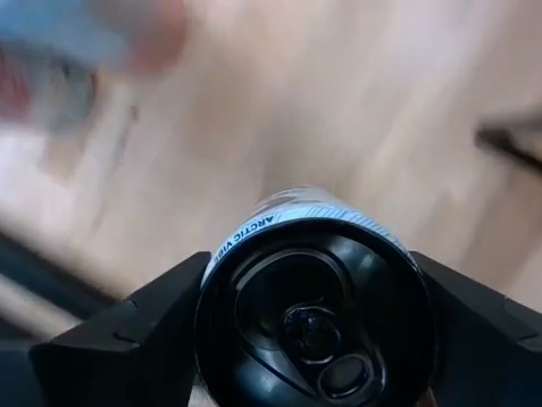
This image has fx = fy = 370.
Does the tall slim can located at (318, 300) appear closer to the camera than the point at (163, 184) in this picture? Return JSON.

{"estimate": true}

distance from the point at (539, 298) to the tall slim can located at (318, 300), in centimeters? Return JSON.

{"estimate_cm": 22.4}

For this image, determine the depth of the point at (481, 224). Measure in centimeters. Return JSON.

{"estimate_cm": 22.5}

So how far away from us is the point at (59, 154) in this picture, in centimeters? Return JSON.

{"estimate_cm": 23.6}

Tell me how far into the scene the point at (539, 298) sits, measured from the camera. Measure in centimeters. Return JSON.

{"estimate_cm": 23.0}

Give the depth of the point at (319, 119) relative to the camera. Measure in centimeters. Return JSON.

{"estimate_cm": 22.2}

